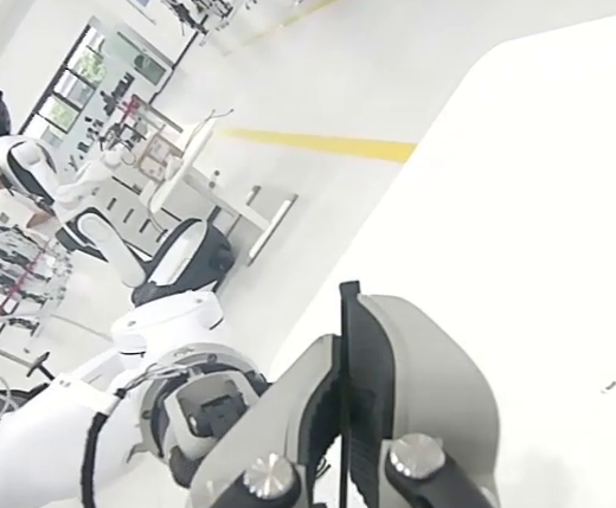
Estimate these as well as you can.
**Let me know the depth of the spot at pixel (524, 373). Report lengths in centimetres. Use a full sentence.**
The z-distance from the camera to the spot at pixel (524, 373) is 42.6 centimetres.

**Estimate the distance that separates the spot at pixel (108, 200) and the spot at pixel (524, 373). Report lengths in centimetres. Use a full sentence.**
The spot at pixel (108, 200) and the spot at pixel (524, 373) sit about 302.0 centimetres from each other.

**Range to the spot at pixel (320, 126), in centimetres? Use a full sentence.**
The z-distance from the camera to the spot at pixel (320, 126) is 338.6 centimetres.

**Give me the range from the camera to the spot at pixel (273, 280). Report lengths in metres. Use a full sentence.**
Along the camera's viewing axis, the spot at pixel (273, 280) is 2.754 metres out.

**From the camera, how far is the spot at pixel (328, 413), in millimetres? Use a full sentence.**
The spot at pixel (328, 413) appears at a camera distance of 110 millimetres.

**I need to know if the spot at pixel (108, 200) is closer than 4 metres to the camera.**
Yes

